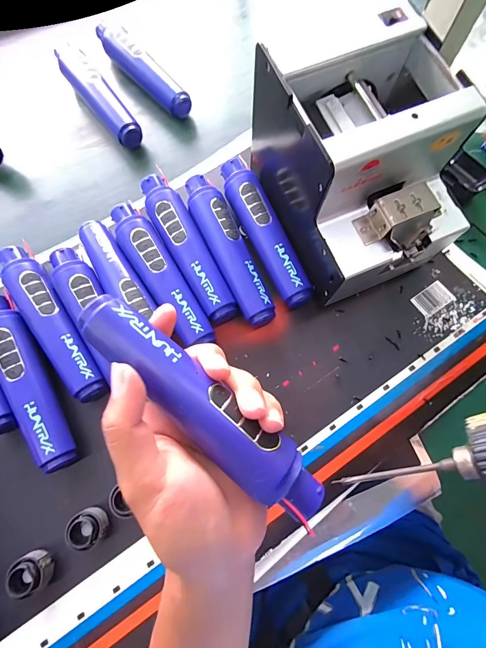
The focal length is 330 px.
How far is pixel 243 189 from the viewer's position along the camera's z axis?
1.120 feet

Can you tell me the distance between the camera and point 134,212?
350 mm

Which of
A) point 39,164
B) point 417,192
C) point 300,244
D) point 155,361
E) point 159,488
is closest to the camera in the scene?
point 159,488

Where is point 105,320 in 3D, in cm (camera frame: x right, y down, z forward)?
(-7.9, -0.2, 18.9)

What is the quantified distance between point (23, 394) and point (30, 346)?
0.045 metres

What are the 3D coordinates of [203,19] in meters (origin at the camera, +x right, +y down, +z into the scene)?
(-0.073, -0.562, 0.611)

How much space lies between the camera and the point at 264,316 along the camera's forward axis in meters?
0.322

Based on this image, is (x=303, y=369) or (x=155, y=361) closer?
(x=155, y=361)

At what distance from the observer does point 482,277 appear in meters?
0.348

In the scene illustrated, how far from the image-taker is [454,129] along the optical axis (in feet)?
0.806

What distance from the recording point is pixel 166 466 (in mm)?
169

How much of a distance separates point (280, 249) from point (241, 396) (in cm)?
18.2

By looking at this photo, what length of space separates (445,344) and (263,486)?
0.248 m

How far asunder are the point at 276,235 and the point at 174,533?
0.870 ft

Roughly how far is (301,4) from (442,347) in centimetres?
76.7

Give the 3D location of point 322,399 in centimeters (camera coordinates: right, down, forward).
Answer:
(7.7, 7.3, 32.0)

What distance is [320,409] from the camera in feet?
1.041

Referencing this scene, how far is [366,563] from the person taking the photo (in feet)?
1.259

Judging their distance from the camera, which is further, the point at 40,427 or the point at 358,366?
the point at 358,366

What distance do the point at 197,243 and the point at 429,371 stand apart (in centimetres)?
26.3

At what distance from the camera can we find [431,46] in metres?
0.249

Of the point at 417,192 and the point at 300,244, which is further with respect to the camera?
the point at 300,244

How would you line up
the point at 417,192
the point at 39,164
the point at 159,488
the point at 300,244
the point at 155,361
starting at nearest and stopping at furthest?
the point at 159,488, the point at 155,361, the point at 417,192, the point at 300,244, the point at 39,164
